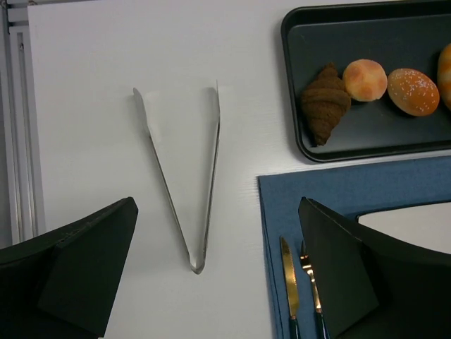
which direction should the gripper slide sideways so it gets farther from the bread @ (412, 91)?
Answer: left
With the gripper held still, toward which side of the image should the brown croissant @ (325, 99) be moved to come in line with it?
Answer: left
